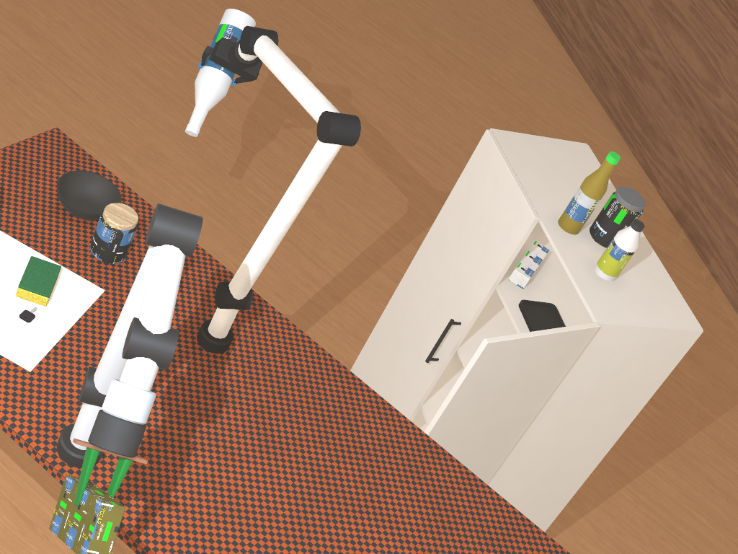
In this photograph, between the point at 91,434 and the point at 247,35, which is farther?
the point at 247,35

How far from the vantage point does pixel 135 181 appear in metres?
4.226

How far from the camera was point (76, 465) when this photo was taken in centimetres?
241.0

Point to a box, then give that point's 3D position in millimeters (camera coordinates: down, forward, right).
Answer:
(86, 519), at (365, 1942, -426)

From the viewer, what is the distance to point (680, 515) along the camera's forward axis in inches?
161.01

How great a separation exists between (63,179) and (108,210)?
20.5 centimetres

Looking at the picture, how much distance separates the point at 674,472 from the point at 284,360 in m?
1.877

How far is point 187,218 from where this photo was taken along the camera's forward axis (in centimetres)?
198.3

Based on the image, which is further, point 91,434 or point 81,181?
point 81,181

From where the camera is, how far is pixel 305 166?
240.8cm

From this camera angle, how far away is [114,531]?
1926 millimetres

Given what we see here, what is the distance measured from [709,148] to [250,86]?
1.917m

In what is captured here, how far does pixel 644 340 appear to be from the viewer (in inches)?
119.88

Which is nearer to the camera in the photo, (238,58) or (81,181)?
(238,58)

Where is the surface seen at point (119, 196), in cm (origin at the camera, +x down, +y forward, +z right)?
(-18.5, 296.0, -57.3)

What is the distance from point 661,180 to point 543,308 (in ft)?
8.035

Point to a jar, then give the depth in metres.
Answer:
(114, 233), 2.796 metres

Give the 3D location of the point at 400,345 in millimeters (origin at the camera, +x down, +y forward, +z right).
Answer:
(198, 3702, 90)

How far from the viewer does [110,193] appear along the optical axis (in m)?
2.986
